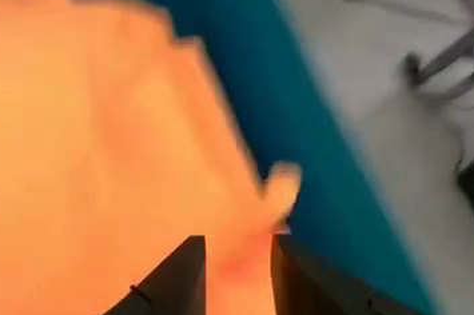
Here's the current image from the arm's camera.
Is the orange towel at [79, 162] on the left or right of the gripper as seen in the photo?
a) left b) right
a
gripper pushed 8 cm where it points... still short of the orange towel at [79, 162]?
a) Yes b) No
b
